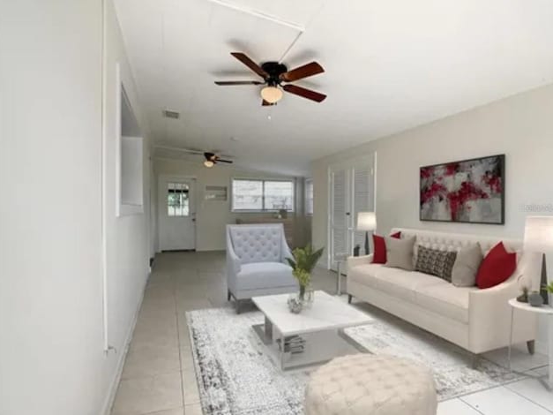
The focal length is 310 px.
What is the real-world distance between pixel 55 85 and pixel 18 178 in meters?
0.44

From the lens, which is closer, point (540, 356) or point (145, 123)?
point (540, 356)

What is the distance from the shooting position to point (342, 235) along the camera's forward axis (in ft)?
19.0

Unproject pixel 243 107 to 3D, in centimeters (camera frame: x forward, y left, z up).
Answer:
(397, 41, 127)

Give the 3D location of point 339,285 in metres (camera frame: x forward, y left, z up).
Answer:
(4.58, -0.92, -1.14)

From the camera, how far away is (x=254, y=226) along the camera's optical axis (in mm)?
4318

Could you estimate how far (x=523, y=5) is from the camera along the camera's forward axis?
178 centimetres

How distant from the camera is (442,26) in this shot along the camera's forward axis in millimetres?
2007

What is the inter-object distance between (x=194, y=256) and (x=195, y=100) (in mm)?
4870

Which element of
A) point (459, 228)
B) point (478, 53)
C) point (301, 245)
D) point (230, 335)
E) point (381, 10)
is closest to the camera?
point (381, 10)

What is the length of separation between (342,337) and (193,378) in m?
1.25

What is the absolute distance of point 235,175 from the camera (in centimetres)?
914

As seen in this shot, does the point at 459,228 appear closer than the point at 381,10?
No

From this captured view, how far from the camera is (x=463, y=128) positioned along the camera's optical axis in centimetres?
346

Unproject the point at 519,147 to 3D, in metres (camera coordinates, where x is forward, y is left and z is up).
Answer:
(2.91, -2.26, 0.55)

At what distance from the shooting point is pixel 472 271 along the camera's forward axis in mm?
2834

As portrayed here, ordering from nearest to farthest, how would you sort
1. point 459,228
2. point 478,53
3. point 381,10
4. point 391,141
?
1. point 381,10
2. point 478,53
3. point 459,228
4. point 391,141

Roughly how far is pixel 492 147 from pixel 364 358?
8.78ft

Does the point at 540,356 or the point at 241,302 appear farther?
the point at 241,302

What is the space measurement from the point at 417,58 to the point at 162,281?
4.78 m

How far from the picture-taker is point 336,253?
6003 mm

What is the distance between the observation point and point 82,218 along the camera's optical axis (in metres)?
1.45

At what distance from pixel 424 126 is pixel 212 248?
6.56m
